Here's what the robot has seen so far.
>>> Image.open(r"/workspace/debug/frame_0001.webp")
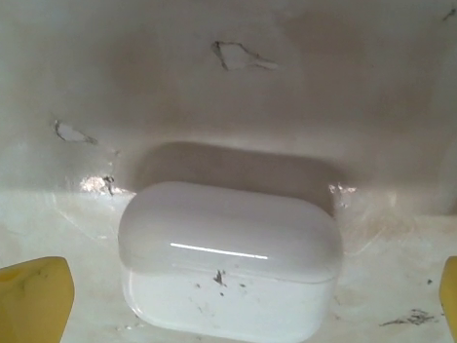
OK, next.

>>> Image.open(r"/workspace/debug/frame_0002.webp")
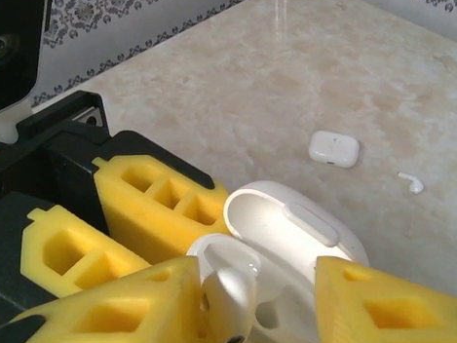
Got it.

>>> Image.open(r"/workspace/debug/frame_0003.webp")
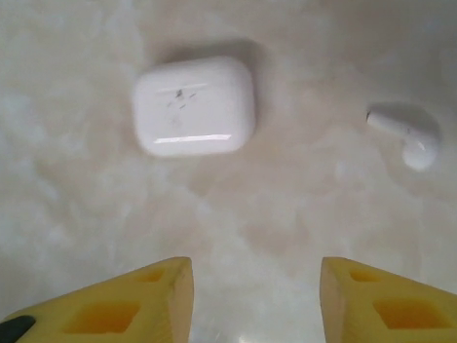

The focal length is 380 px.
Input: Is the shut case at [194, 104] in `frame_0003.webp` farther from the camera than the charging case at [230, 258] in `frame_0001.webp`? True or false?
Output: True.
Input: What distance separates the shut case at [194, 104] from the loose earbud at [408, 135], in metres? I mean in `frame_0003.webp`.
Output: 0.096 m.
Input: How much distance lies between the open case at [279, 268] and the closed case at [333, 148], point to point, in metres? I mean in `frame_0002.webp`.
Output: 0.368 m.
